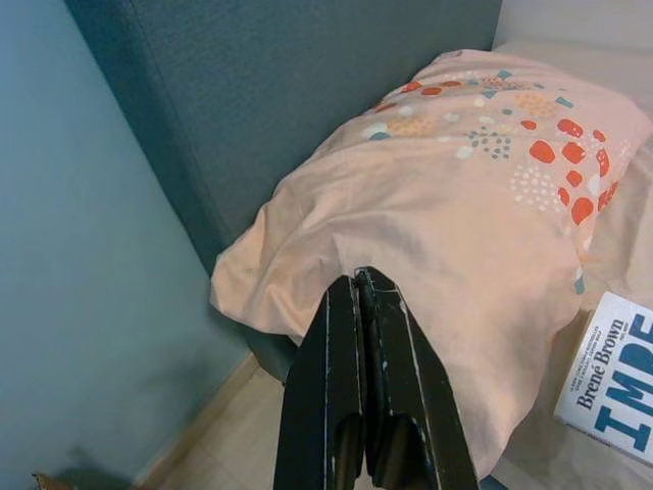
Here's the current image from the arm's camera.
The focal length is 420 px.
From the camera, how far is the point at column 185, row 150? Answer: About 39.2cm.
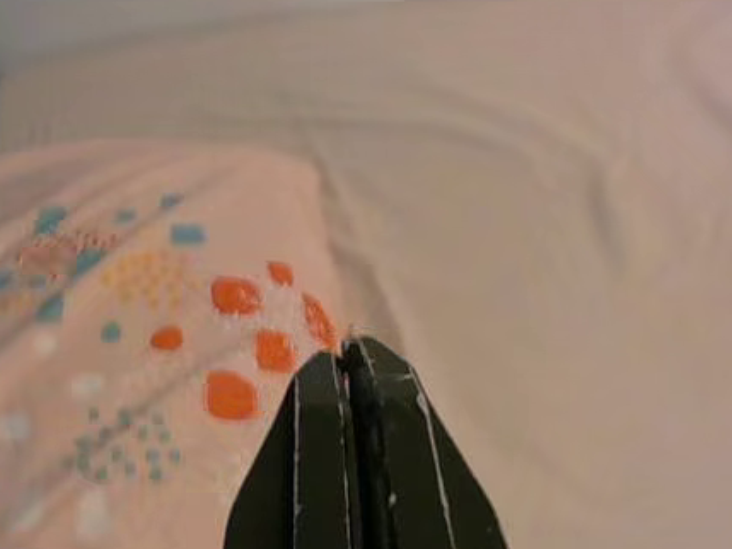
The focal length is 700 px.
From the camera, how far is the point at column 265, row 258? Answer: About 46.2cm.
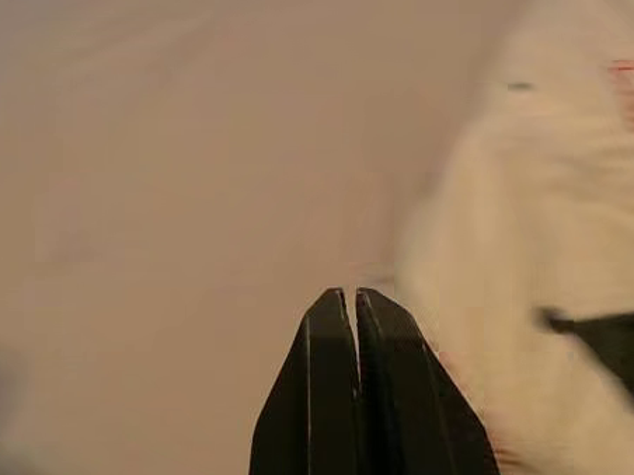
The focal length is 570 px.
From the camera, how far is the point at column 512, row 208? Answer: About 42.1cm.
